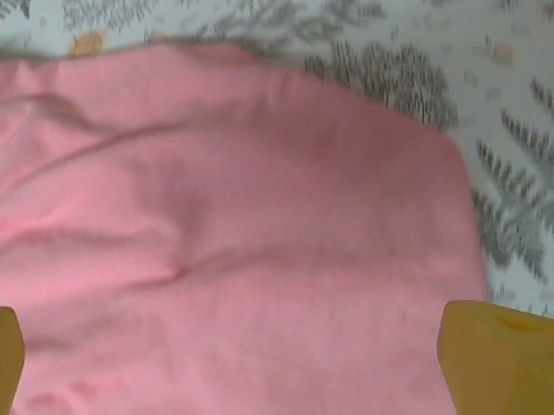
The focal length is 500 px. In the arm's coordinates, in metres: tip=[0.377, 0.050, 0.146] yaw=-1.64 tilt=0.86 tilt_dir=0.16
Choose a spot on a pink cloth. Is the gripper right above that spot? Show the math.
Pink cloth: pixel (227, 247)
Going straight down, the gripper lands at: (307, 336)
Error right in the picture ≈ -0.033 m
Error up in the picture ≈ 0.039 m
Picture right, in the arm's axes = (cos(yaw), sin(yaw)) = (cos(-1.64), sin(-1.64)) = (-0.069, -0.998)
Picture up, in the arm's axes = (-sin(yaw), cos(yaw)) = (0.998, -0.069)
Move = error right × picture right + error up × picture up = -0.033 × (-0.069, -0.998) + 0.039 × (0.998, -0.069) = (0.041, 0.030) m
New position = tip + move = (0.377, 0.050) + (0.041, 0.030) = (0.418, 0.080) m
Distance to move = √(0.041² + 0.030²) = 0.051 m
Lined up (within 0.02 m)? 0.051 ≥ 0.02, so no
